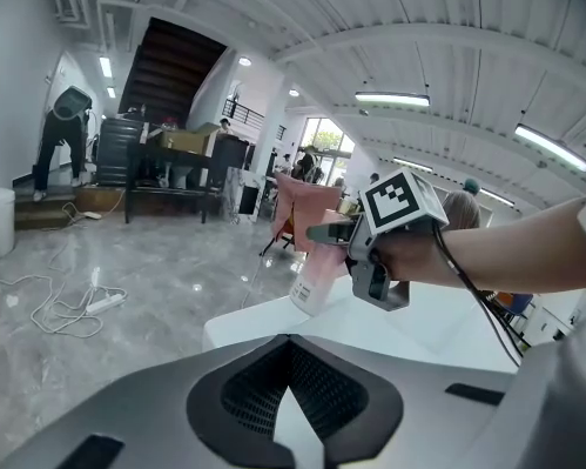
(1) What distance separates the bottle from the camera?
Solution: 1.0 ft.
(2) Which object lies further away from the lens, the spot at (396, 95) or the spot at (294, 219)?
Solution: The spot at (396, 95).
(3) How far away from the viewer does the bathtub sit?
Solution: No bathtub in this image.
